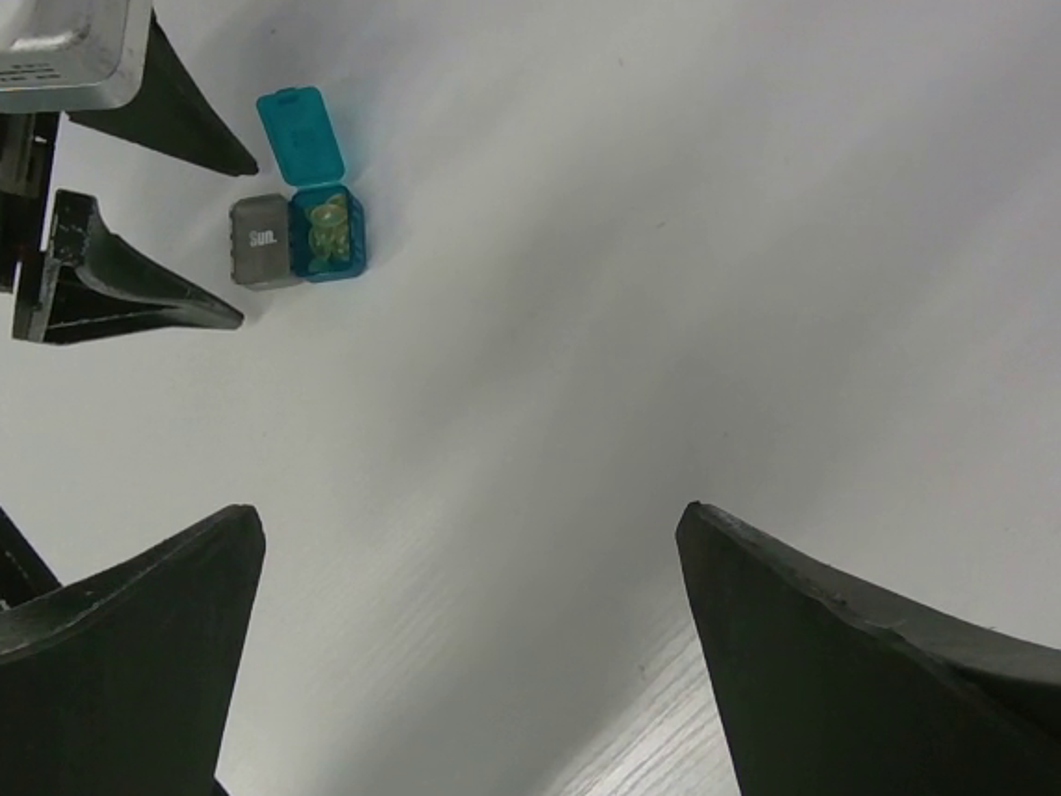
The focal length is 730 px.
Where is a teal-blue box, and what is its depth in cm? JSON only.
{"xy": [327, 224], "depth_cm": 31.5}
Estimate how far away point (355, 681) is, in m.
0.319
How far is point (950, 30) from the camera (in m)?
0.284
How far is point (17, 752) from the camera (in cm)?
7.1
